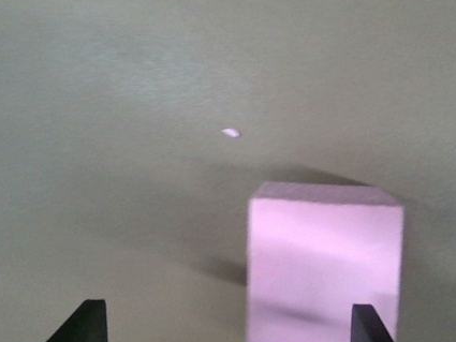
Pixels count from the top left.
the pink block height off gripper centerline, wrist view	3 cm up
the pink block offset left or right	4 cm right
